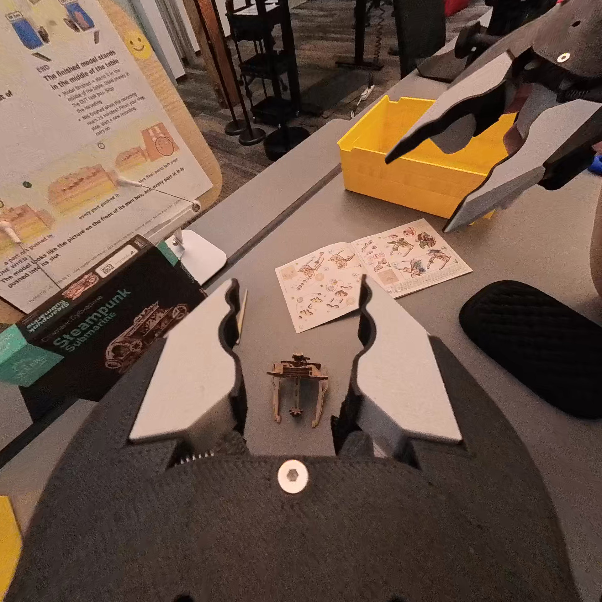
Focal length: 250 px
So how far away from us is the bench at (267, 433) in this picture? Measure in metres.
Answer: 0.325 m
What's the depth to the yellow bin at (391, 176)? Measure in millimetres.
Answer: 469 mm
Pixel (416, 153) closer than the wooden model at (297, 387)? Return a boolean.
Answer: False
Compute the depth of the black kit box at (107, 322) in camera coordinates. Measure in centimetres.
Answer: 29.1 cm
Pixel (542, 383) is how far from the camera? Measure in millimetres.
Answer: 299 mm
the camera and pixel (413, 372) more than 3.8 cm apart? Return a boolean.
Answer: True
